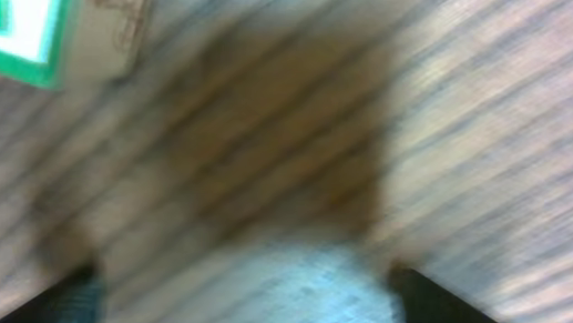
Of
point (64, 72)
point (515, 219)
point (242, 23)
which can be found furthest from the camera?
point (515, 219)

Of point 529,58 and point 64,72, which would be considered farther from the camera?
point 529,58

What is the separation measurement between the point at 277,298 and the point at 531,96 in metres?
0.081

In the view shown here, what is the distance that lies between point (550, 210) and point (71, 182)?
123mm

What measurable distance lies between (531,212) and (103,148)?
0.110 m

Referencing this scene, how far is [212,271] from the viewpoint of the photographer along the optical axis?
9.6cm

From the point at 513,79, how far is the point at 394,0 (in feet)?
0.113

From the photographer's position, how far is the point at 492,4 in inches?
3.21

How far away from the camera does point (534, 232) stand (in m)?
0.101

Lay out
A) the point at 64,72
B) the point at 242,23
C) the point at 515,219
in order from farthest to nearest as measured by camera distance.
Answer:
the point at 515,219
the point at 242,23
the point at 64,72

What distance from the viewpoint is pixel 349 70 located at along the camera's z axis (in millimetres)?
83

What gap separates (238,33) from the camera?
0.078 metres

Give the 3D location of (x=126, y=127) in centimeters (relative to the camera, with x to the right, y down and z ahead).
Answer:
(-3.8, -0.8, 8.2)

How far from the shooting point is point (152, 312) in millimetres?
98

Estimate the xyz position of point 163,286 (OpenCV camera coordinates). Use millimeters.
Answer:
(-34, 34, 96)

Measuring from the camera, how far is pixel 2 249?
3.49 inches

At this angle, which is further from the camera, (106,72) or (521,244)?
(521,244)

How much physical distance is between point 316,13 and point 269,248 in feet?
0.192

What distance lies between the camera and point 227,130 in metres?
0.085

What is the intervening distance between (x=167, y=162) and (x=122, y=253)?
0.094ft

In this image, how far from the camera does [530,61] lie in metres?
0.086

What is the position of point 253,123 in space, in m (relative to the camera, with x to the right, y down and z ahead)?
(-0.008, -0.009, 0.085)
